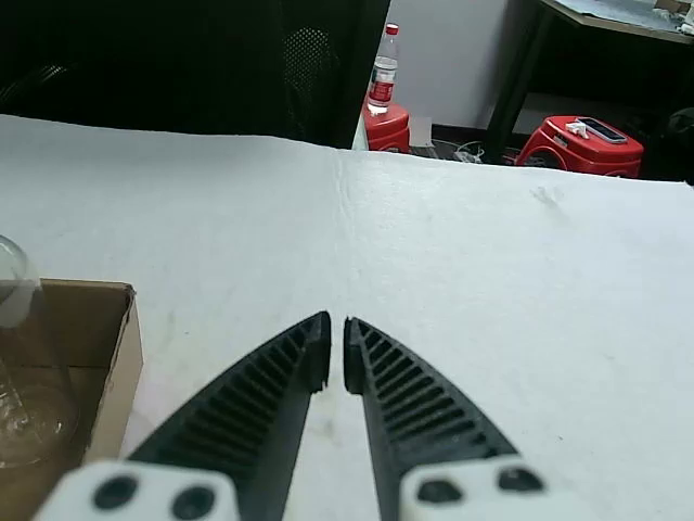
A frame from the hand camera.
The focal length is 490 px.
Query: Could you tell me how far apart the box at (110, 326) and the spot at pixel (196, 231) really are?
Result: 4.7 in
Query: Need the farther of the spot at pixel (149, 278) and the box at (110, 326) from the camera.
Result: the spot at pixel (149, 278)
Query: How far are the spot at pixel (622, 441) and the spot at pixel (58, 441) from each other?
Result: 10.5 in
